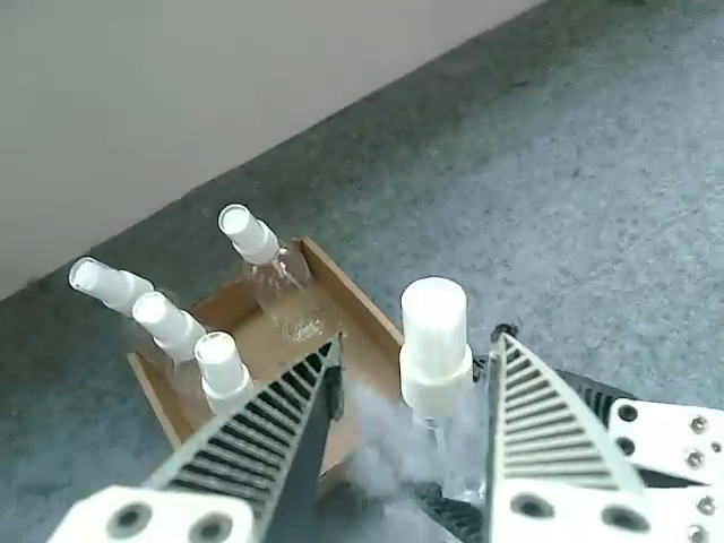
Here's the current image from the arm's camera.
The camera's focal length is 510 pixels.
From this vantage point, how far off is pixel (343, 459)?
30.1cm
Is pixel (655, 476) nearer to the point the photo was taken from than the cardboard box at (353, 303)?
yes
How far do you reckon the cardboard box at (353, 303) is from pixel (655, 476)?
24.7cm
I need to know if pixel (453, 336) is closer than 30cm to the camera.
yes
